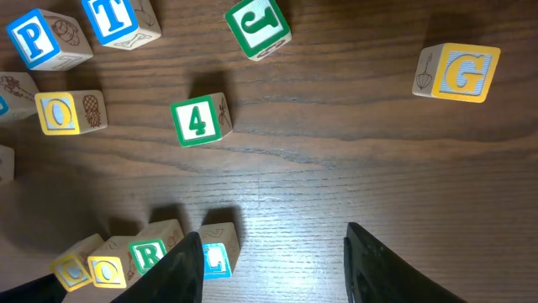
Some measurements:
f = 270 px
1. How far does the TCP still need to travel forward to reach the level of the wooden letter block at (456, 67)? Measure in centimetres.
around 8.5 centimetres
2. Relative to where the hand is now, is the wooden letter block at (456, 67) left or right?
right
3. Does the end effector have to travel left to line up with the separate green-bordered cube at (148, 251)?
yes
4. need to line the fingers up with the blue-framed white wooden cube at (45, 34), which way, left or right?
left
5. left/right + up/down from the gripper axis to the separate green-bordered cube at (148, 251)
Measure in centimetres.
9.1 centimetres left, 8.6 centimetres down
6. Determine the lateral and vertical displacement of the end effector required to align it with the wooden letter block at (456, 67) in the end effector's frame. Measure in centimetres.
10.6 centimetres right, 5.0 centimetres up
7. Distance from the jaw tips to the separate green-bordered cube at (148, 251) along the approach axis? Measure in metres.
around 0.085 metres
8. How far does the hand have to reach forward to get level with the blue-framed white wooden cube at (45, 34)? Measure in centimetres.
around 11.8 centimetres
